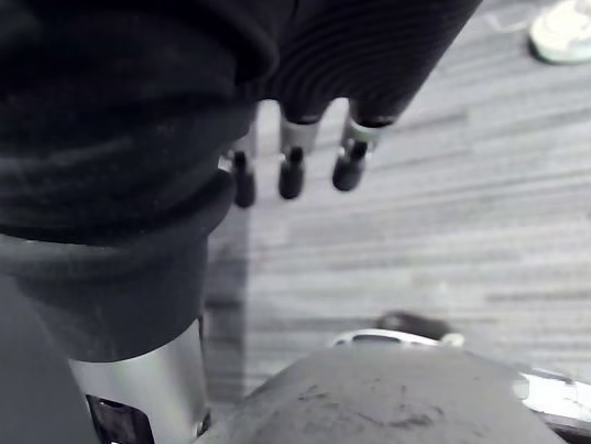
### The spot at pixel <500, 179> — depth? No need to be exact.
around 534 millimetres

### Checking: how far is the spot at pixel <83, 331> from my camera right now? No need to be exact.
around 62 millimetres

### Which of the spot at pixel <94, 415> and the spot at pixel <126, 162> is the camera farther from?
the spot at pixel <94, 415>

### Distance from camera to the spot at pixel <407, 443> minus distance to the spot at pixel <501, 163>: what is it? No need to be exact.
around -444 millimetres

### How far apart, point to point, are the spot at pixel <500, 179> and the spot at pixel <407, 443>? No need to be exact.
around 538 millimetres

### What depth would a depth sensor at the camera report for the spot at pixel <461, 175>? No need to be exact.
around 555 millimetres

